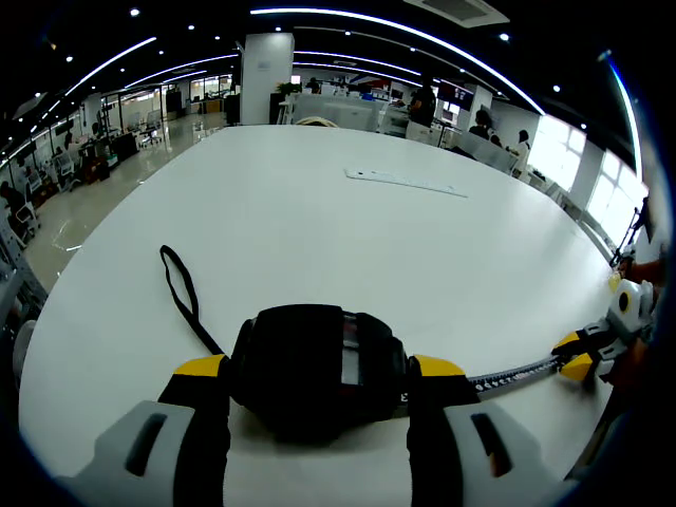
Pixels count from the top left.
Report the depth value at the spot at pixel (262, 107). 3.93 meters.
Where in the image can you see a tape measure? (317, 343)
